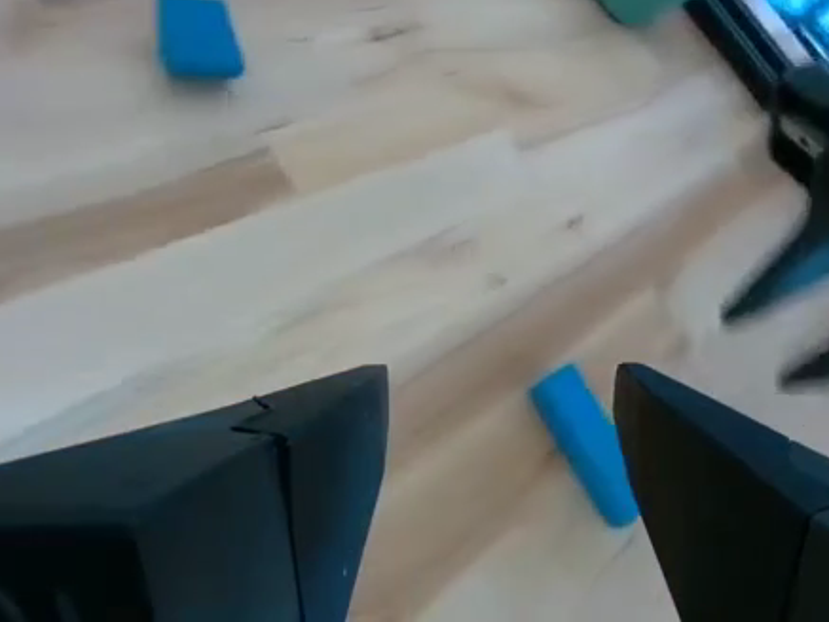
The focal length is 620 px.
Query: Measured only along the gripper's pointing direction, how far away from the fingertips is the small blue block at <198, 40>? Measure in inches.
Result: 8 inches.
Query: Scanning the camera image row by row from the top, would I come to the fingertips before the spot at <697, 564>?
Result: Yes.
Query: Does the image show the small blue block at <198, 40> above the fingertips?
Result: Yes.
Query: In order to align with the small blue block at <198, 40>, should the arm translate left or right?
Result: Left.
